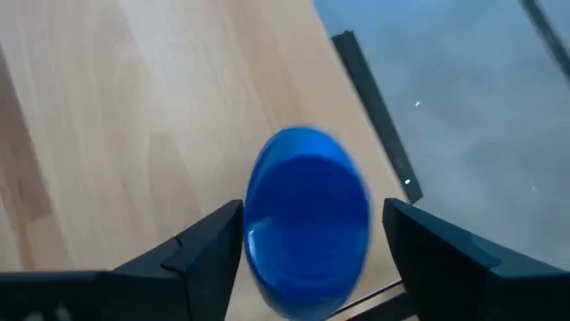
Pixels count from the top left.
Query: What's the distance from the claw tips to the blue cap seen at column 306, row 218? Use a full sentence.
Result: The gap between the jaw tips and the blue cap seen at column 306, row 218 is about 1.0 in.
